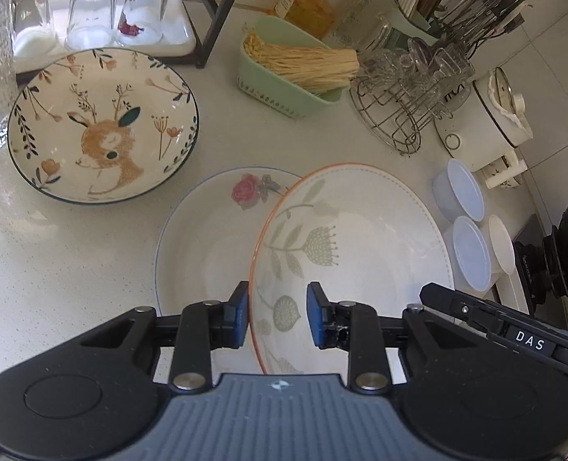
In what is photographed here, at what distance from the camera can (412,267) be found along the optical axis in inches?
8.86

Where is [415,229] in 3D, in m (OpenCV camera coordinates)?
(0.099, 0.000, 0.221)

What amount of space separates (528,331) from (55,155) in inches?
15.41

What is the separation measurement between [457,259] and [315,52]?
1.057ft

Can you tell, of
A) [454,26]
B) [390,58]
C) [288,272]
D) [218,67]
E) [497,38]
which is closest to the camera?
[288,272]

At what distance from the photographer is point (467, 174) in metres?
0.505

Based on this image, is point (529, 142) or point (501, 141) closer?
point (501, 141)

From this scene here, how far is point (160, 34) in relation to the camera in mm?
294

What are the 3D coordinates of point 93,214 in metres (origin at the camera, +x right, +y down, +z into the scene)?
(-0.158, -0.012, 0.224)

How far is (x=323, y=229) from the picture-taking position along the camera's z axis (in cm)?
20.2

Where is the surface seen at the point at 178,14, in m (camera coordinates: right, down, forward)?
(-0.140, -0.284, 0.322)

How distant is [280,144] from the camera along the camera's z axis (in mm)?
351

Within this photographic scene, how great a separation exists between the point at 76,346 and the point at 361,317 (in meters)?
0.085

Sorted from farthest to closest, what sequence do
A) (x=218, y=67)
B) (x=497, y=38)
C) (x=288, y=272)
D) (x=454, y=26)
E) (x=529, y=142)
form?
(x=529, y=142) → (x=497, y=38) → (x=454, y=26) → (x=218, y=67) → (x=288, y=272)

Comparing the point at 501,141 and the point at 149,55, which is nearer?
the point at 149,55

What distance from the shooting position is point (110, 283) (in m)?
0.214

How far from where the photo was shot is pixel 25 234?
187 mm

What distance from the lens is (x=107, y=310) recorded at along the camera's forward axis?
0.205m

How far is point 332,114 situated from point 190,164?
234 millimetres

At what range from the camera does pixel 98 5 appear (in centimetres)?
22.9

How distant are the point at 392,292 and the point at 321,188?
0.097 metres

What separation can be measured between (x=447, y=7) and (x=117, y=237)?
73.4cm
